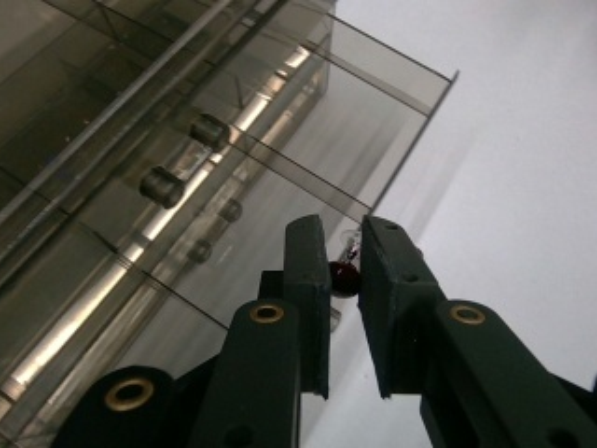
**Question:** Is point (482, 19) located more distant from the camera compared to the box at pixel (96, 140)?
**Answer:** Yes.

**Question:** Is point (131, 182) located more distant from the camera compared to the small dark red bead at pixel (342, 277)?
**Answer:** Yes.

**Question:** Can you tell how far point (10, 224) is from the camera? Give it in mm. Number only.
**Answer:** 105

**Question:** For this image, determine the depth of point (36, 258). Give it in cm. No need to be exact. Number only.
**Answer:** 11

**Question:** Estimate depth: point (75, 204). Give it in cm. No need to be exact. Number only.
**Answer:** 11

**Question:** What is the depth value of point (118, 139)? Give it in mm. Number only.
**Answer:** 117

